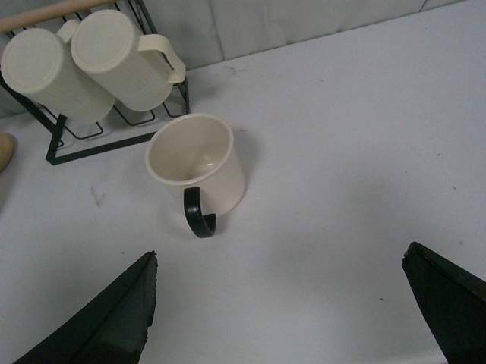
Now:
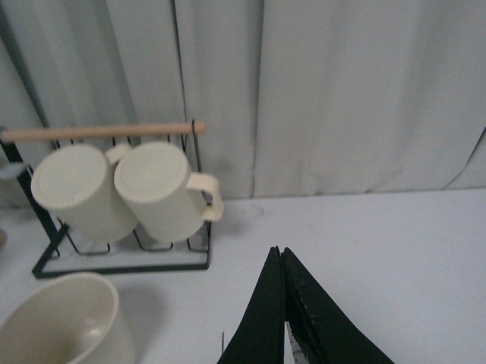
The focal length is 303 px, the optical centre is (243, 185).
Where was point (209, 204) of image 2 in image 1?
[172, 68]
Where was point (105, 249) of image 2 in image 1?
[99, 131]
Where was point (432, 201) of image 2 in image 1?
[405, 26]
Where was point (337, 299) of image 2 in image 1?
[302, 132]
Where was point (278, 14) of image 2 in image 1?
out of view
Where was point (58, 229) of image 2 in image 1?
[55, 123]
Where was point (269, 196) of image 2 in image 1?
[240, 55]
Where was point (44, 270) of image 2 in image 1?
[56, 157]
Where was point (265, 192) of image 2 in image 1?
[235, 52]
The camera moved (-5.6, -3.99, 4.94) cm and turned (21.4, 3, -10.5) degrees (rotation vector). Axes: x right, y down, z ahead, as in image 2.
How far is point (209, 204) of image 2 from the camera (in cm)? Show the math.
Same point in image 1: (172, 68)
Lens distortion: small
With the camera's turn undone = (172, 68) rotated by (-21.4, -3, 10.5) degrees = (172, 174)
Disparity in x = 172 - 209 = -37 px
Pixels from centre = 172 - 243 = -71 px
Depth = (focal length * move right - pixels from centre * move ahead) / disparity = (303 * (-5.6) - (-71) * 4.94) / (-37) = (-1696.8 - (-350.74)) / (-37) = -1346.06 / (-37) = 36.4 cm
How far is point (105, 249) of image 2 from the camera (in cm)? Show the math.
Same point in image 1: (99, 131)
Lens distortion: small
With the camera's turn undone = (99, 131) rotated by (-21.4, -3, 10.5) degrees = (83, 217)
Disparity in y = 217 - 249 = -32 px
Pixels from centre = 217 - 185 = 32 px
Depth = (focal length * move down - pixels from centre * move ahead) / disparity = (303 * (-3.99) - 32 * 4.94) / (-32) = (-1208.97 - 158.08) / (-32) = -1367.05 / (-32) = 42.7 cm
